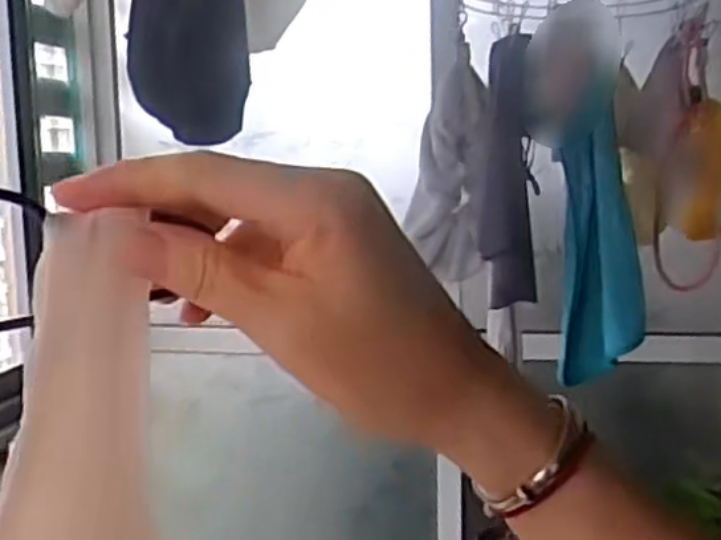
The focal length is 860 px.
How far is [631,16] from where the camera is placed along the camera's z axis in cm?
101.7

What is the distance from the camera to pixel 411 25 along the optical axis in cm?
153.3

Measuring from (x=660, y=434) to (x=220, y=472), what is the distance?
2.972 ft

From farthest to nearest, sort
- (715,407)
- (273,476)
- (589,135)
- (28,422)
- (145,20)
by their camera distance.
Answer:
(273,476)
(715,407)
(145,20)
(589,135)
(28,422)

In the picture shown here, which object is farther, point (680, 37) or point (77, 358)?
point (680, 37)

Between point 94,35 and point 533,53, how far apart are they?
94.4 cm

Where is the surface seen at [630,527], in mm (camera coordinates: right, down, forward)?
(90, 86, 285)

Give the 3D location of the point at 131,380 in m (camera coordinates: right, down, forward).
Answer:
(-0.073, 0.035, 0.280)

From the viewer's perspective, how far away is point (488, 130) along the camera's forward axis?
1.030m

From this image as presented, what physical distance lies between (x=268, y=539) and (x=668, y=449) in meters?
0.855

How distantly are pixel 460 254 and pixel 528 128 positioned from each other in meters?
0.174

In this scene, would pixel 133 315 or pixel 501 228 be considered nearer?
pixel 133 315

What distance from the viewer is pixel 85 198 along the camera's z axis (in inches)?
10.75

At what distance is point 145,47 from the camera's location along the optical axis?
1075 millimetres

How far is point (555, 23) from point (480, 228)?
0.261 meters

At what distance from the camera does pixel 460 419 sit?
10.82 inches

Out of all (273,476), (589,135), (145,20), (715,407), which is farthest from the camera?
(273,476)

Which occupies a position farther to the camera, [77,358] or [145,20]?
[145,20]

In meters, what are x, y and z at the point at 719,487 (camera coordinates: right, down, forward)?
(0.594, 0.360, 1.401)

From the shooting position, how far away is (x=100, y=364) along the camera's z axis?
0.888 ft

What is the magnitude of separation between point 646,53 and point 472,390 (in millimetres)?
856

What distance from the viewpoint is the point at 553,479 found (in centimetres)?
27.6

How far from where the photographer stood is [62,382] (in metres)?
0.264
